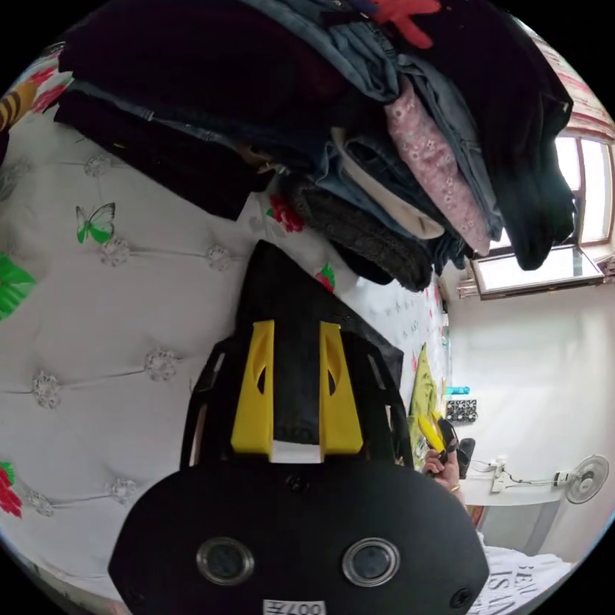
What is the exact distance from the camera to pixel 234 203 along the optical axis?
8.17 inches

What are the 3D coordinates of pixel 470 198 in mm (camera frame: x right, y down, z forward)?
(194, -134, 183)

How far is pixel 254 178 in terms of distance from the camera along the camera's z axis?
21.2 cm

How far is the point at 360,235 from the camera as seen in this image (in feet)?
1.036

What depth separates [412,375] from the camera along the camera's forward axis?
0.654m

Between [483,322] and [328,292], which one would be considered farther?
[483,322]

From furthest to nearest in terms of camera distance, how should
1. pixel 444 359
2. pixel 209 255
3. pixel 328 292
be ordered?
pixel 444 359 → pixel 328 292 → pixel 209 255

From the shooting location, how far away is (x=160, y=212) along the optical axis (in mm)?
159

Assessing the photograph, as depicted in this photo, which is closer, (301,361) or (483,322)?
(301,361)

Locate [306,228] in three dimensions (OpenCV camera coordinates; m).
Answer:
(-0.001, -0.131, 0.328)

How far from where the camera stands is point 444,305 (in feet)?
5.911

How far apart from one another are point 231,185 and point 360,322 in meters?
0.319

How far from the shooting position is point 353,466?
0.046 m

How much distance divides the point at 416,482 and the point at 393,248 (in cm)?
34.9

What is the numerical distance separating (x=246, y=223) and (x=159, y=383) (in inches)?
7.89

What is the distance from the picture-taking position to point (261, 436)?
0.191 feet

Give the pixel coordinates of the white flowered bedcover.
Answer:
(95, 317)

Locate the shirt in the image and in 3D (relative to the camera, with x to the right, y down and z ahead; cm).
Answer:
[293,317], at (-1.8, 1.3, 26.5)

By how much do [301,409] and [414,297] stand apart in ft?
2.459
